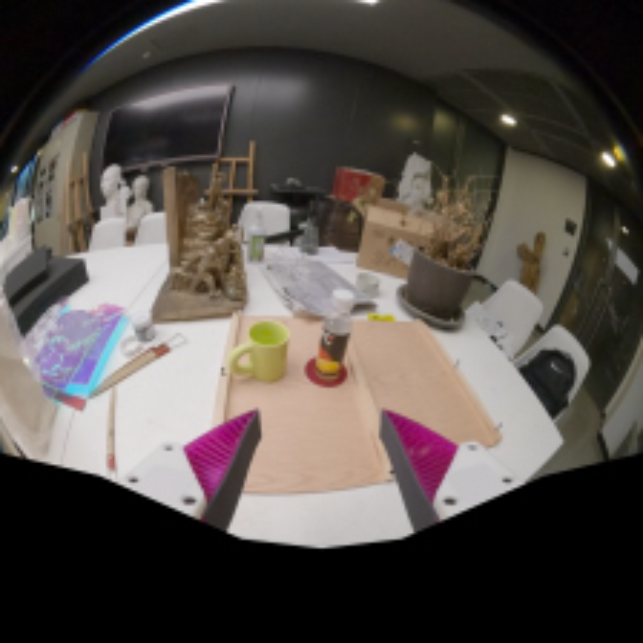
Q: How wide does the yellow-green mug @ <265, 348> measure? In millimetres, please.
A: about 88 millimetres
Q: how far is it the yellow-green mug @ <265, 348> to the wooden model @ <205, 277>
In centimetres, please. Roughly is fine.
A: about 33 centimetres
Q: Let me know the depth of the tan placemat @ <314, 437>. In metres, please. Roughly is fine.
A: about 0.39 metres
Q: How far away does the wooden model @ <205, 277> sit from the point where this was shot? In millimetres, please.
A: about 609 millimetres
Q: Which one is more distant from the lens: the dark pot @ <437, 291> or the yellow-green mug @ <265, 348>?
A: the dark pot
